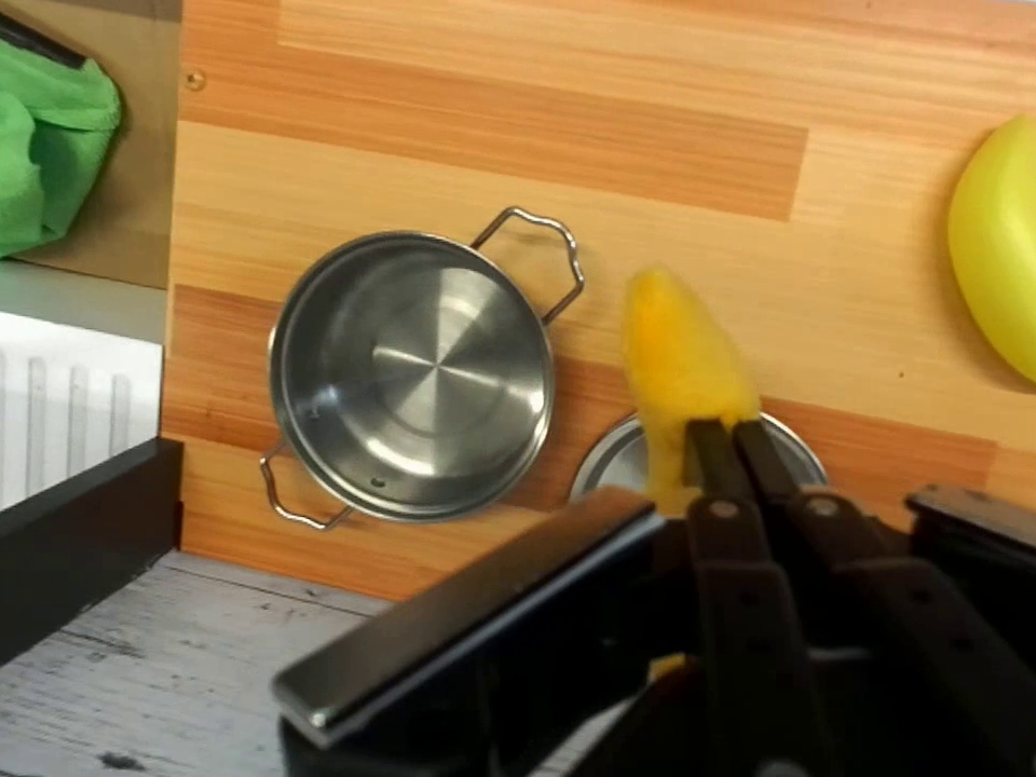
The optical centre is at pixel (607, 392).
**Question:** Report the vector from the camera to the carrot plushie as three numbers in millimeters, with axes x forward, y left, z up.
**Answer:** (179, -18, 5)

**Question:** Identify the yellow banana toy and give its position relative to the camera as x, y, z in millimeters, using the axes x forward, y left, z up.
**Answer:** (241, -127, 36)

